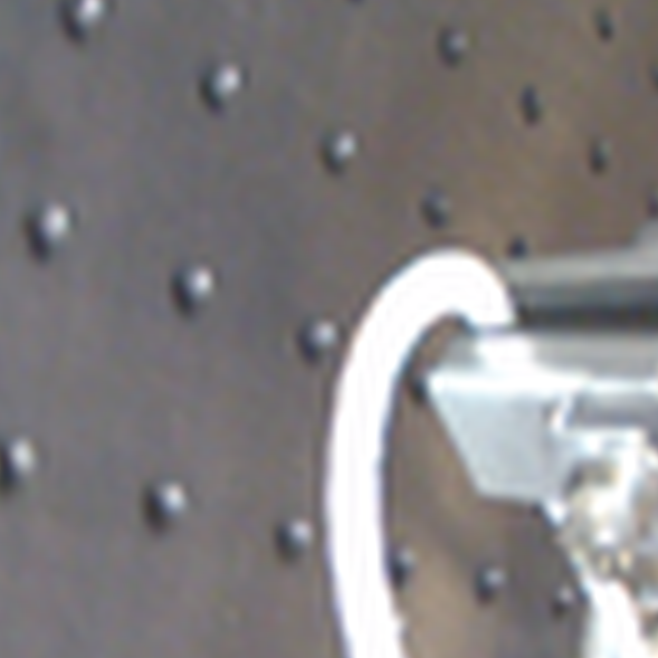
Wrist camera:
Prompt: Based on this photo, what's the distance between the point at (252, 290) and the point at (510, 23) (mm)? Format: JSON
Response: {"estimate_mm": 77}

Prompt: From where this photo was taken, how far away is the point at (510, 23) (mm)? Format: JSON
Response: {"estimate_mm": 199}

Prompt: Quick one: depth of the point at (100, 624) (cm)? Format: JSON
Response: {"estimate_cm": 13.8}

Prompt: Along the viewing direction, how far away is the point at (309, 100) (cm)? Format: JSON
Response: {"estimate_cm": 16.5}

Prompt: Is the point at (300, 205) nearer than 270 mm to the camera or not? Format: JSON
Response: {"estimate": true}

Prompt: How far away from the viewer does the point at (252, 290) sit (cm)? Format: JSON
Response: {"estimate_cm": 15.6}

